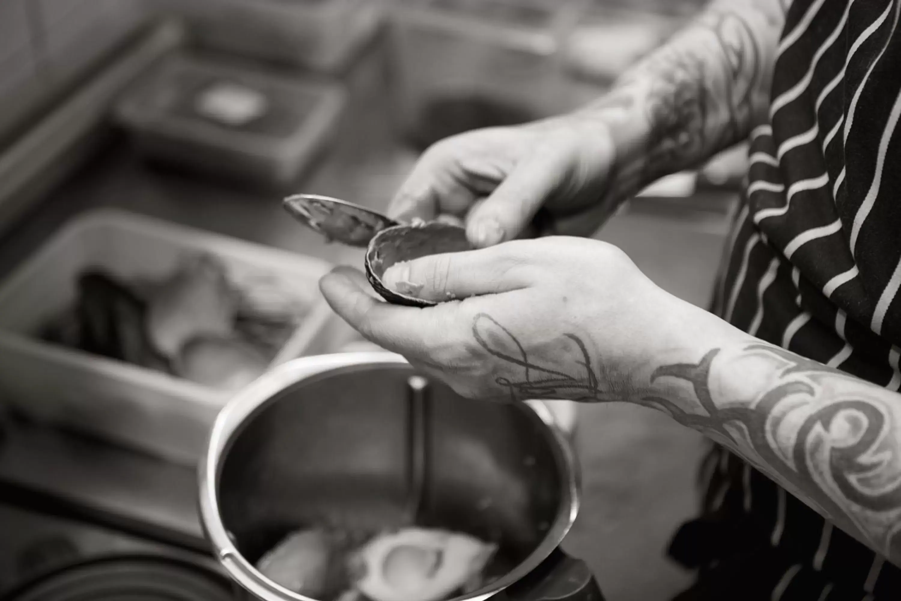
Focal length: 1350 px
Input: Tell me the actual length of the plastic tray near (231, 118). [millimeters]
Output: 157 mm.
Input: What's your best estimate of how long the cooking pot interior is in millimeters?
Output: 172 mm.
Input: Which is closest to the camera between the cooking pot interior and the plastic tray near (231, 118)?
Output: The cooking pot interior.
